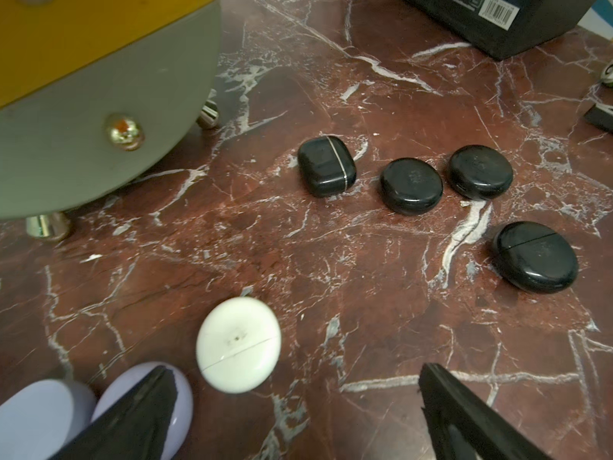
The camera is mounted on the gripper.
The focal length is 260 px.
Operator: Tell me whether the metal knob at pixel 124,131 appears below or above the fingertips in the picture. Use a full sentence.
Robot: In the picture, the metal knob at pixel 124,131 is above the fingertips.
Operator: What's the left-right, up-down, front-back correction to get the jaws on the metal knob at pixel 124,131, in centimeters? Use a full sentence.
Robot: Expressed in the hand's own frame, the displacement to the metal knob at pixel 124,131 is 11.3 centimetres left, 6.5 centimetres up and 11.6 centimetres forward.
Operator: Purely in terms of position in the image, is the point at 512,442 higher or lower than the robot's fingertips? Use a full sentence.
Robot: The point at 512,442 is lower in the image.
